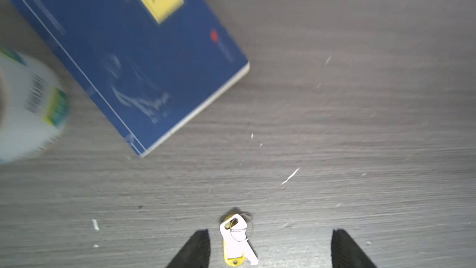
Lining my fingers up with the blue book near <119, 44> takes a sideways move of 5.1 inches left.
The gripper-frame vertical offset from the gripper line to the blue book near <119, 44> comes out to 2.6 inches up.
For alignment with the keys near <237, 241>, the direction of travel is left.
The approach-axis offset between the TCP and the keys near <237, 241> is 2.9 inches.
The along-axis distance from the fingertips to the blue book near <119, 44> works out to 5.3 inches.
